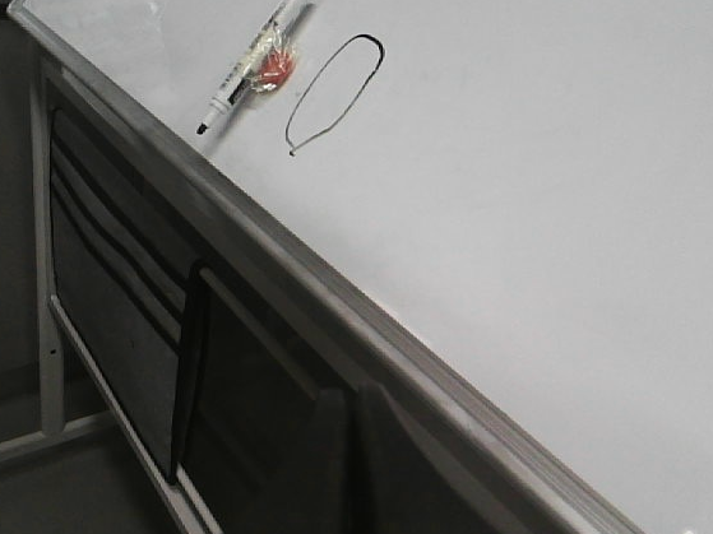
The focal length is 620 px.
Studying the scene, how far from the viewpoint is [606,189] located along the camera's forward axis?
0.300 metres

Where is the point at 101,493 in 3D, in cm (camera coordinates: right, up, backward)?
(-48.8, -43.4, -120.3)

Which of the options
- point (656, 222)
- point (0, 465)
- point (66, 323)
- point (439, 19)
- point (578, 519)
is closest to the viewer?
point (578, 519)

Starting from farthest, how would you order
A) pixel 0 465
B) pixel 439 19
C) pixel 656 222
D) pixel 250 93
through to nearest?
pixel 0 465, pixel 250 93, pixel 439 19, pixel 656 222

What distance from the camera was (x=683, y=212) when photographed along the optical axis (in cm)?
27.9

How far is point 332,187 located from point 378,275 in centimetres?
7.4

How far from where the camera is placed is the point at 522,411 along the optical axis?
0.278 metres

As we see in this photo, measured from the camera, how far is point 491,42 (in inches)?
14.61

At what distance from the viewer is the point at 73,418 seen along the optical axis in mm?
1223

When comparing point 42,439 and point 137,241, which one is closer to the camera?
point 137,241

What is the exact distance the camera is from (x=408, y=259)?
33.9cm

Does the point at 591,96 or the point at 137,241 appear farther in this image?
the point at 137,241

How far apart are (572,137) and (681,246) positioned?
81mm

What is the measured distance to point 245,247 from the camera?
0.417 m

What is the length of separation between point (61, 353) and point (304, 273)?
0.895 m

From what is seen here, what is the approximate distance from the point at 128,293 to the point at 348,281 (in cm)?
42.4

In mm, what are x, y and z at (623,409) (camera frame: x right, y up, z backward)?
(109, -58, -258)

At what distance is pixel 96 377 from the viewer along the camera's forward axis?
0.862 meters

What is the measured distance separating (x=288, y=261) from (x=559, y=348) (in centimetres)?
16.5

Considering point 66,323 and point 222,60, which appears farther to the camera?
point 66,323

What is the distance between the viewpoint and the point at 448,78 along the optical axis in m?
0.377

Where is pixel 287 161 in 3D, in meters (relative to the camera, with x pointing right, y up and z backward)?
(-0.046, 0.071, -0.417)

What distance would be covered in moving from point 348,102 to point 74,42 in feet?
1.267
